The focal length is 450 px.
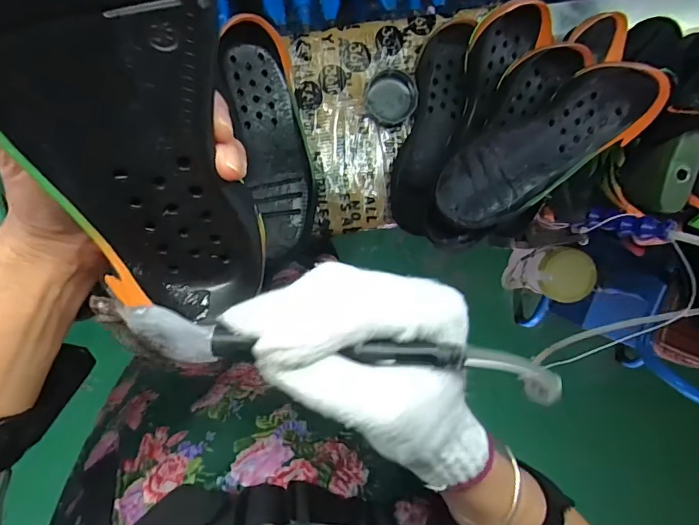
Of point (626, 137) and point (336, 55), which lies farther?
point (336, 55)

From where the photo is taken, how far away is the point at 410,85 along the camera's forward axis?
0.523 meters

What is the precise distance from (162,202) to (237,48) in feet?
0.999

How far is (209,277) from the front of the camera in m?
0.264

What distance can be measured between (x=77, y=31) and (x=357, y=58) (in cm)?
42.0

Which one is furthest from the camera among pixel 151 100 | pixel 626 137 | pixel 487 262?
pixel 487 262

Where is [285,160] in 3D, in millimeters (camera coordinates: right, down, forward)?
(-71, -113, 492)

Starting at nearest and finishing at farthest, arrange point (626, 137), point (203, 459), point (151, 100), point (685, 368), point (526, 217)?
point (151, 100) < point (203, 459) < point (626, 137) < point (526, 217) < point (685, 368)

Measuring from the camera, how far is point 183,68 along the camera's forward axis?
18.0cm

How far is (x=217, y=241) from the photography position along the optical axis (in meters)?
0.247

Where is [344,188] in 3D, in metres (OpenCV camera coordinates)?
(-0.007, -0.092, 0.550)

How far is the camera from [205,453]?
328mm

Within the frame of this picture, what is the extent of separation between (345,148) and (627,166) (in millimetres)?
324

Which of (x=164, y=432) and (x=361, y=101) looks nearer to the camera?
(x=164, y=432)

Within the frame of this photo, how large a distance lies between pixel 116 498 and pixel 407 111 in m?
0.475

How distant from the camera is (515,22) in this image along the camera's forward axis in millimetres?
483

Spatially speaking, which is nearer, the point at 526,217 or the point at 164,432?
the point at 164,432

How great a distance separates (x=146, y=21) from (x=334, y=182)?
38.5 cm

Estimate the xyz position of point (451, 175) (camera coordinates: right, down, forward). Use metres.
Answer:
(0.099, -0.083, 0.430)

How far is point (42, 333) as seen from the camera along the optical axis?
9.61 inches

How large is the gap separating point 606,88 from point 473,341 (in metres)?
0.998

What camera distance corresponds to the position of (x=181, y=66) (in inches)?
7.07

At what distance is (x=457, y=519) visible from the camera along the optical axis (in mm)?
291
